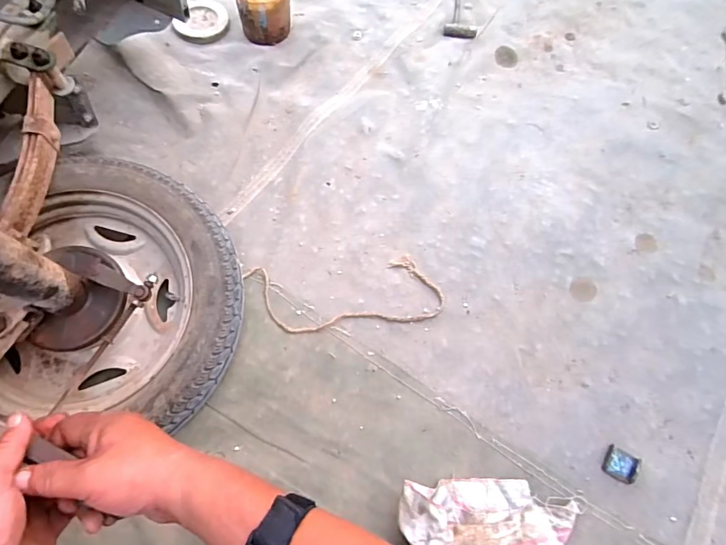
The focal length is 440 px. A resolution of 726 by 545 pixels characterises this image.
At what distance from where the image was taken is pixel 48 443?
0.336m

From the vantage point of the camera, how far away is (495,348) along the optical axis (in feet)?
2.311

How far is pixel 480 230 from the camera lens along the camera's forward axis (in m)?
0.789

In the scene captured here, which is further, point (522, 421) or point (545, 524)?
point (522, 421)

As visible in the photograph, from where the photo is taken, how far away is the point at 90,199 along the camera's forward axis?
24.53 inches

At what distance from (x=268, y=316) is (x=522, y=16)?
905mm

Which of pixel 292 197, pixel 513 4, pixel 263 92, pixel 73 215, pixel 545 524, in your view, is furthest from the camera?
pixel 513 4

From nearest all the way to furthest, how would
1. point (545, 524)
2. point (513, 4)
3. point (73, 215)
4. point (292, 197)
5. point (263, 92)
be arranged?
point (545, 524)
point (73, 215)
point (292, 197)
point (263, 92)
point (513, 4)

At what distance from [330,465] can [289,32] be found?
2.877 feet

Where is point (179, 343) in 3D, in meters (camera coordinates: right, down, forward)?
(-0.248, 0.096, 0.577)

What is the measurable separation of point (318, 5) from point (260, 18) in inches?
7.40

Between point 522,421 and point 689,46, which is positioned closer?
point 522,421

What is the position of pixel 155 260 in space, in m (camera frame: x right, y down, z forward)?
(-0.313, -0.018, 0.642)

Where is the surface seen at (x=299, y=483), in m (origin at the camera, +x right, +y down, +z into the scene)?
(-0.087, 0.285, 0.589)

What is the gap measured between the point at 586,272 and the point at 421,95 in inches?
18.11

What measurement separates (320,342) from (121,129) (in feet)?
1.898

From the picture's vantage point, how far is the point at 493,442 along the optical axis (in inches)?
25.09

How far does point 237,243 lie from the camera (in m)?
0.735

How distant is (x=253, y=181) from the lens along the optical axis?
799mm

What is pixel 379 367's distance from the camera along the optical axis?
671mm

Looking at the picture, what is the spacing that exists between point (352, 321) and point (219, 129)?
0.443 metres

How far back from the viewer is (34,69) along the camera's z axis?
1.842ft

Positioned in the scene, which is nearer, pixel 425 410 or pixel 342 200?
pixel 425 410
